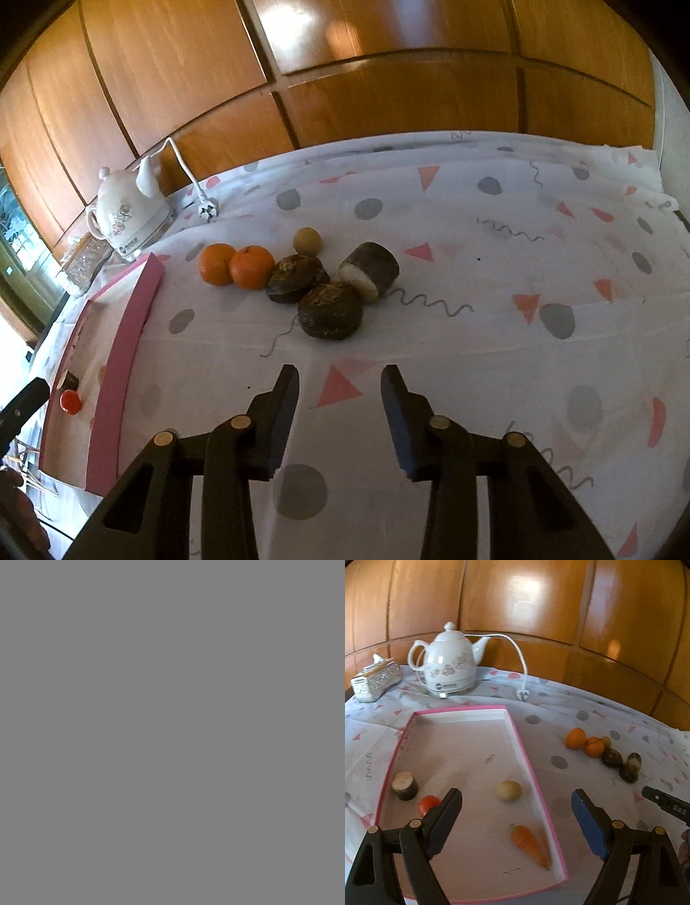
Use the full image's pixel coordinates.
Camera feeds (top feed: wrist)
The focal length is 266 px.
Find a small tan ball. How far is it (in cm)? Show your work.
Pixel: (307, 241)
Opposite edges: (293, 238), (323, 243)
Size in pixels = sqrt((323 - 293)^2 + (243 - 238)^2) = 30 px
True size: about 2.6 cm
Depth = focal length * true size / size in pixels = 266 * 2.6 / 30 = 23.1 cm
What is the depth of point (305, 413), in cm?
13.9
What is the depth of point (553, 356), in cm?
11.7
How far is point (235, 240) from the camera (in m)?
0.279
